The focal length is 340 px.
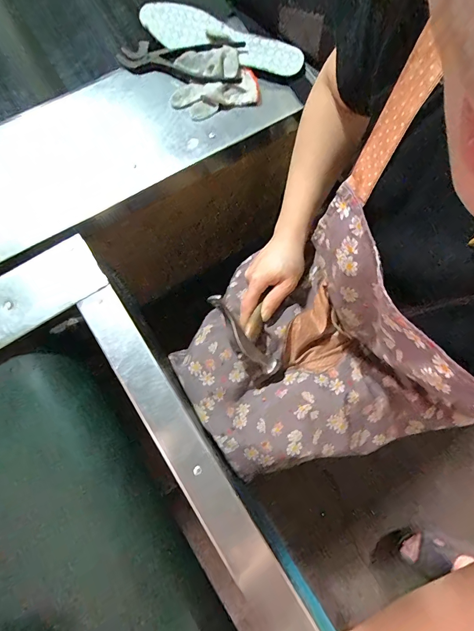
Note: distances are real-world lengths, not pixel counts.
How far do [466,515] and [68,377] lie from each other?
3.751 feet

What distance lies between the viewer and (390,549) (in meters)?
0.99

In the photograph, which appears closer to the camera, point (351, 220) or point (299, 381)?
point (351, 220)

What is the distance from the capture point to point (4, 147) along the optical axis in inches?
21.81

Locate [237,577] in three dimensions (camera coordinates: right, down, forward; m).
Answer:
(0.000, 0.325, 0.429)

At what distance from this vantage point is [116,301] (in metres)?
0.42

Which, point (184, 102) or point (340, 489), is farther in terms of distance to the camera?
point (340, 489)

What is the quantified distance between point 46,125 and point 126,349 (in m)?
0.43

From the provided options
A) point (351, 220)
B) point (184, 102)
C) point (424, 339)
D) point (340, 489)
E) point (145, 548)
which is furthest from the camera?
point (340, 489)

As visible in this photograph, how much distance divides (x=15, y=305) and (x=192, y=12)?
51.8 centimetres

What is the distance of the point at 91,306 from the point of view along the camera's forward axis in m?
0.42

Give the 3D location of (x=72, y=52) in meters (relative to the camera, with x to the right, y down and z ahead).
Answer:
(-0.290, -0.464, 0.599)

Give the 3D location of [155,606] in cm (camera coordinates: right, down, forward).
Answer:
(-9.2, 32.8, 38.8)

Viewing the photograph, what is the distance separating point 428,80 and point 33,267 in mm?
441

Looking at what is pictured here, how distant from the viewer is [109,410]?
45.1cm

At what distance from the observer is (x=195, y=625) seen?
385mm

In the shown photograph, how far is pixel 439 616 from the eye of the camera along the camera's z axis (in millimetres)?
221

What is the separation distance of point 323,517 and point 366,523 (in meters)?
0.13

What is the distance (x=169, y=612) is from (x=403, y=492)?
931 mm

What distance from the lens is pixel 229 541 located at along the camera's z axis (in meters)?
0.45

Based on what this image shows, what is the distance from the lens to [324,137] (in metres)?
0.44

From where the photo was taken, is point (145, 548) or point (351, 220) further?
point (145, 548)

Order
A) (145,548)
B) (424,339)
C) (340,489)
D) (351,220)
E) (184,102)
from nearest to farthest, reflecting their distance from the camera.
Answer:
(424,339), (351,220), (145,548), (184,102), (340,489)
